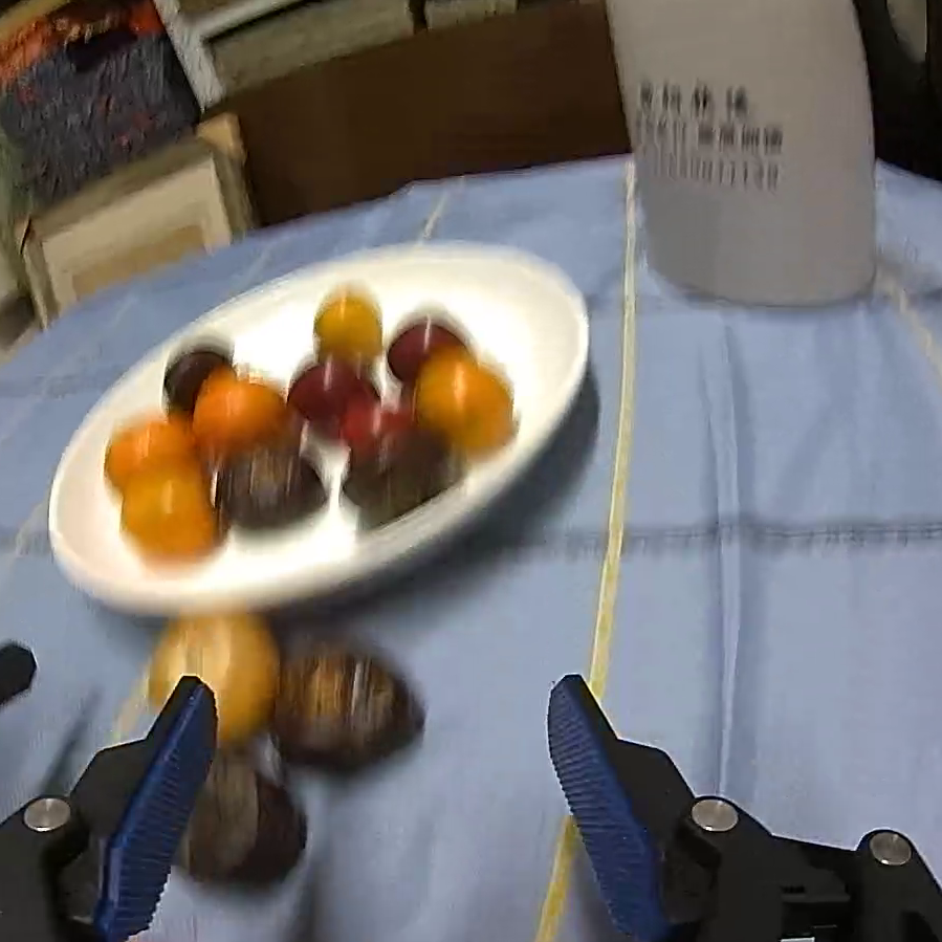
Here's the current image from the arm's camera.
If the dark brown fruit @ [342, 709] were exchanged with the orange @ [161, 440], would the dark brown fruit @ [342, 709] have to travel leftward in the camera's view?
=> Yes.
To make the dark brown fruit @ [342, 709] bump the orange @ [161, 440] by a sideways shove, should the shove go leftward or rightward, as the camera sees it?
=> Leftward.
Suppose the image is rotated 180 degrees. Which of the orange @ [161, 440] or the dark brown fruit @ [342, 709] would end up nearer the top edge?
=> The dark brown fruit.
